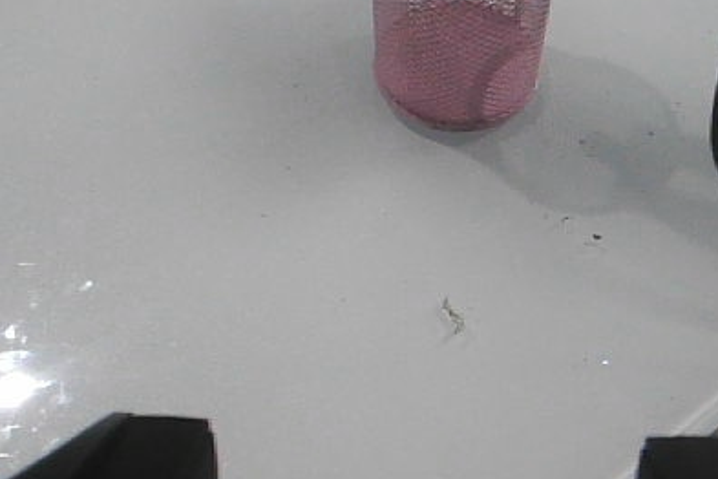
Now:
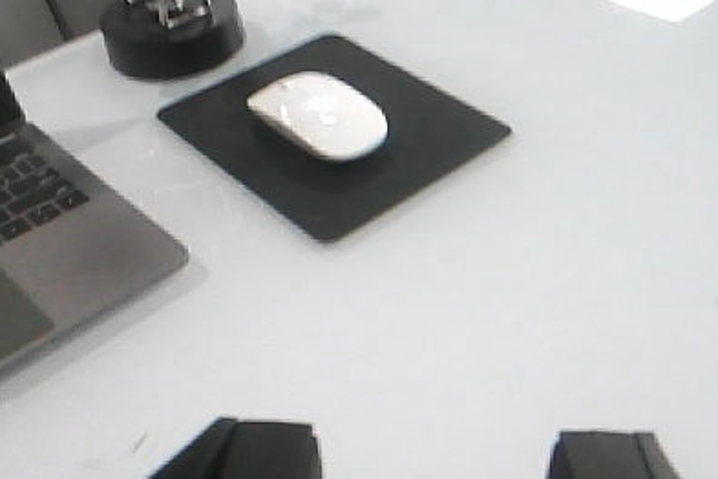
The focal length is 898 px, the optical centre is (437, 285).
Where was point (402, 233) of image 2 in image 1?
out of view
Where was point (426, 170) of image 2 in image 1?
out of view
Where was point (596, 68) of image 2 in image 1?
out of view
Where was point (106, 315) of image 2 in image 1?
out of view
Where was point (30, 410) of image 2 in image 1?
out of view
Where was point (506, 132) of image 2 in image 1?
out of view
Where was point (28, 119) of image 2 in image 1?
out of view
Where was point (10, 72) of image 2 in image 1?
out of view
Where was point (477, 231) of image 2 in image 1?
out of view
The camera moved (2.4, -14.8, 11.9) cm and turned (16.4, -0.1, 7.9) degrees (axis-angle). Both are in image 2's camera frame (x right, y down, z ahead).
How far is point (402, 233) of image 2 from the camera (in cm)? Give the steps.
Same point in image 1: out of view, so can't triangulate
Estimated depth ≈ 52.8 cm
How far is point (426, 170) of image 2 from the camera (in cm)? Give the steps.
Same point in image 1: out of view, so can't triangulate
Estimated depth ≈ 56.1 cm
